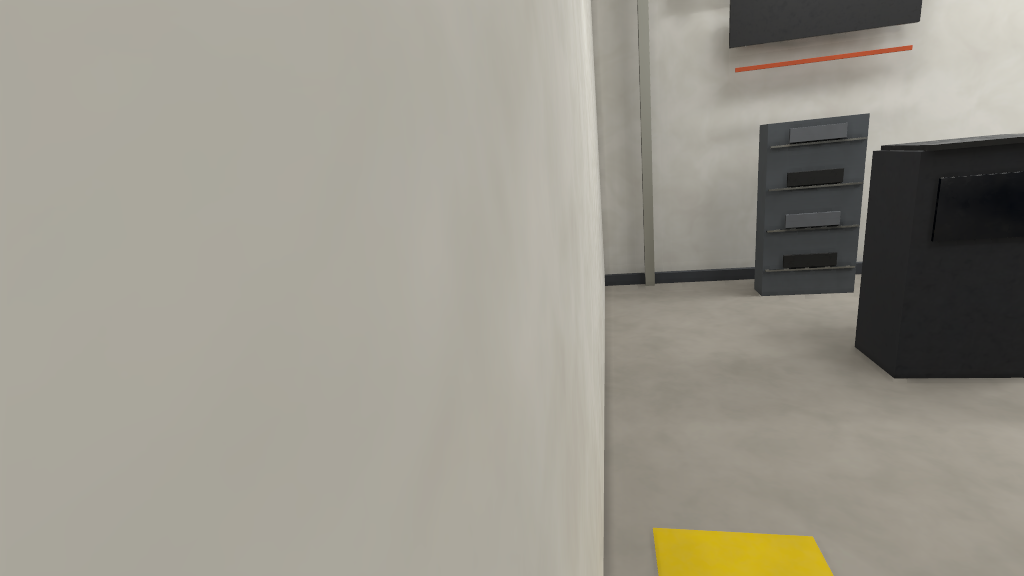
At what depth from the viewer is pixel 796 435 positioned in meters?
2.50

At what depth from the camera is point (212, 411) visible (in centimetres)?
9.9

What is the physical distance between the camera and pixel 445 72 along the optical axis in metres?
0.26

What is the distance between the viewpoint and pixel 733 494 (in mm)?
2133

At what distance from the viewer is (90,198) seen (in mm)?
78

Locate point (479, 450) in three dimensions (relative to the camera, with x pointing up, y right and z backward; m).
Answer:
(-0.097, -0.019, -0.286)

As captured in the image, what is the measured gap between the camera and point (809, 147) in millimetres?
4245

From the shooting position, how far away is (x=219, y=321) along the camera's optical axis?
0.10 m

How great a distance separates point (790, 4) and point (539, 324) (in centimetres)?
539.2

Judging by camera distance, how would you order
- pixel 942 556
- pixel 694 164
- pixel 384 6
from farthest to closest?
pixel 694 164
pixel 942 556
pixel 384 6

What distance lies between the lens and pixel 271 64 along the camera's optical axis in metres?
0.12

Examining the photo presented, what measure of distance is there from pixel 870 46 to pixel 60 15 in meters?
6.16

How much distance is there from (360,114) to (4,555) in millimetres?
139

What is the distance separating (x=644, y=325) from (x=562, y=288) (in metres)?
3.61

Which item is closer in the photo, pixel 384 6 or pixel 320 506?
pixel 320 506

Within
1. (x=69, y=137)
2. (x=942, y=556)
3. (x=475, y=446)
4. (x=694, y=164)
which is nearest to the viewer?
(x=69, y=137)

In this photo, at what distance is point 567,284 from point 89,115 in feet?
2.75

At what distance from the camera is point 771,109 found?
4.89 meters

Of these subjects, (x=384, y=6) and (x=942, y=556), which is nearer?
(x=384, y=6)

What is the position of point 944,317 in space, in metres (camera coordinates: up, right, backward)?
(-0.172, 2.525, -2.799)

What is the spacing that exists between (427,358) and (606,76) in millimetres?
5486

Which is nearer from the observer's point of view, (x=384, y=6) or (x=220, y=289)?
(x=220, y=289)

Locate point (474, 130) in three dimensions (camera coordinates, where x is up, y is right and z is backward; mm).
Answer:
(101, -24, -308)
